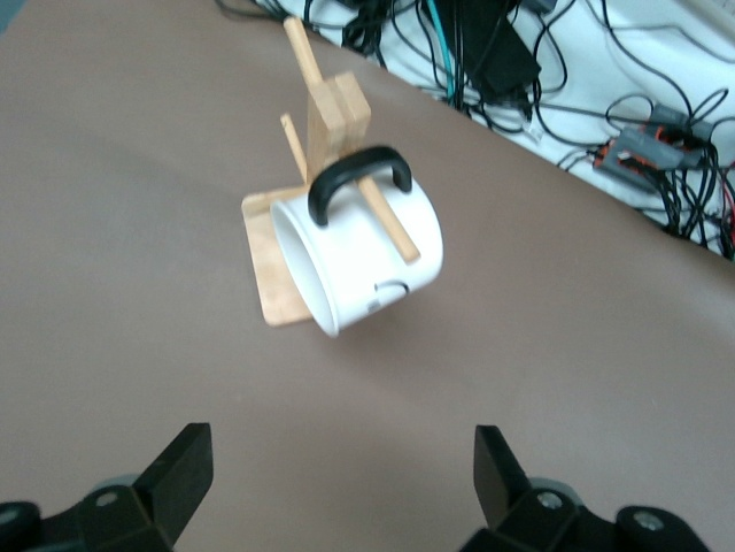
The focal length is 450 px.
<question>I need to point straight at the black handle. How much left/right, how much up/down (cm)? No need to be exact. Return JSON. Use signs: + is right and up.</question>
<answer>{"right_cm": 0, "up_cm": 12}</answer>
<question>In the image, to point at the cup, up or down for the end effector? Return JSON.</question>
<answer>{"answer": "up"}</answer>
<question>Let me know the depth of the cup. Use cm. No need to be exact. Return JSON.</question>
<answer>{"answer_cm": 26}</answer>
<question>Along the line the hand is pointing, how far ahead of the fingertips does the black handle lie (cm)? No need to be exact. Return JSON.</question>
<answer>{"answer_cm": 8}</answer>
